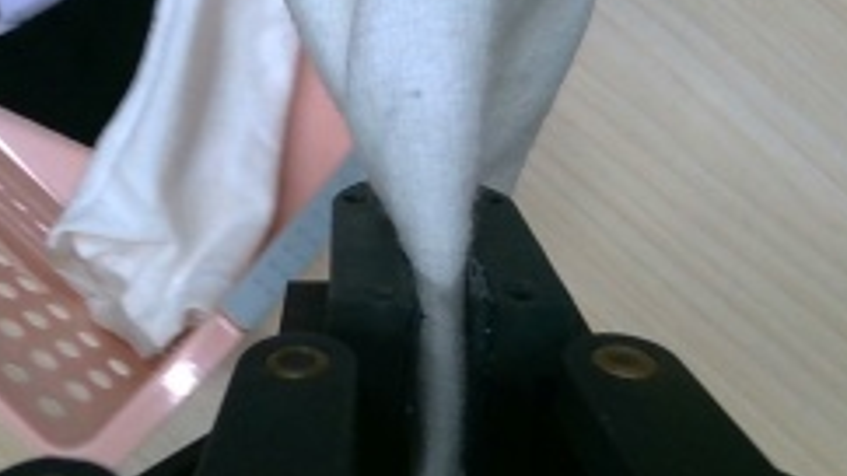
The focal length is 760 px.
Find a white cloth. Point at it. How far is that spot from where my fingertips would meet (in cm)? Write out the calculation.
Where the fingertips would meet: pixel (408, 239), depth ≈ 11.2 cm
White cloth: pixel (166, 218), depth ≈ 26.2 cm
Forward = object depth - fingertip depth = 26.2 - 11.2 = 15.0 cm
Right of the fingertips ≈ -7.2 cm
Down from the fingertips ≈ 0.2 cm
Total distance = √(forward² + right² + down²) = √(15.0² + (-7.2)² + 0.2²) = 16.6 cm
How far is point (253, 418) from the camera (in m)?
0.064
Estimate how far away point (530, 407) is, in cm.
7.9
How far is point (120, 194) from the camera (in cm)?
26.2
